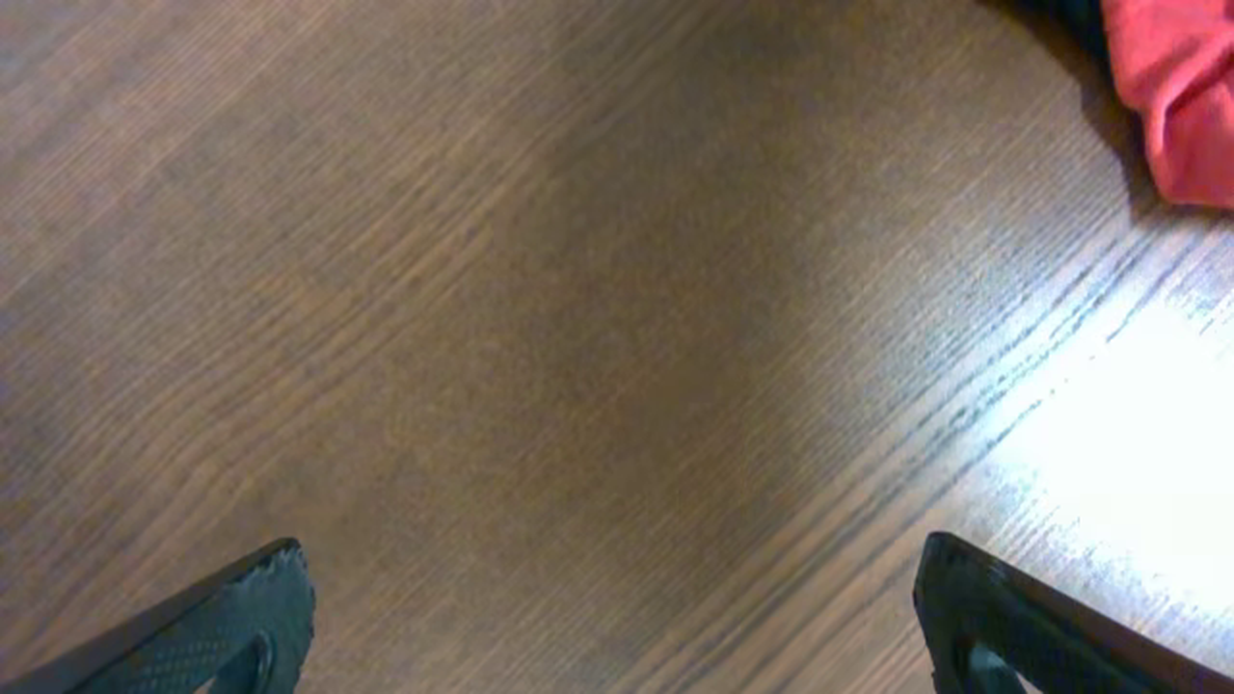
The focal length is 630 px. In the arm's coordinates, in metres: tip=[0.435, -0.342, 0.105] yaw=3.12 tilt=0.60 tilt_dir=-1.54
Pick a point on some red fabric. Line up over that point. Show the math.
Red fabric: at (1167, 35)
Where the gripper would land: (627, 500)
Error right in the image ≈ 0.173 m
Error up in the image ≈ 0.150 m
Image right, in the arm's axes = (cos(yaw), sin(yaw)) = (cos(3.12), sin(3.12)) = (-1.000, 0.022)
Image up, in the arm's axes = (-sin(yaw), cos(yaw)) = (-0.022, -1.000)
Move = error right × image right + error up × image up = 0.173 × (-1.000, 0.022) + 0.150 × (-0.022, -1.000) = (-0.176, -0.146) m
Target = tip + move = (0.435, -0.342) + (-0.176, -0.146) = (0.259, -0.488) m
Length of the move = √((-0.176)² + (-0.146)²) = 0.229 m
Lined up before moving (within 0.02 m)? 0.229 ≥ 0.02, so no
